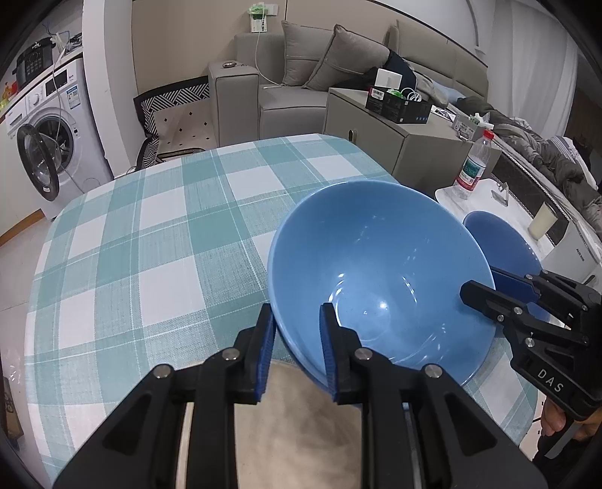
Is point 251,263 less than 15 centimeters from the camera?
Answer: no
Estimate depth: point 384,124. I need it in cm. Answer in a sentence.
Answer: The depth of point 384,124 is 53.2 centimeters.
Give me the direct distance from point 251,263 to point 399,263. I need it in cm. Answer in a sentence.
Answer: A string stretched from point 251,263 to point 399,263 would measure 15.7 centimeters.
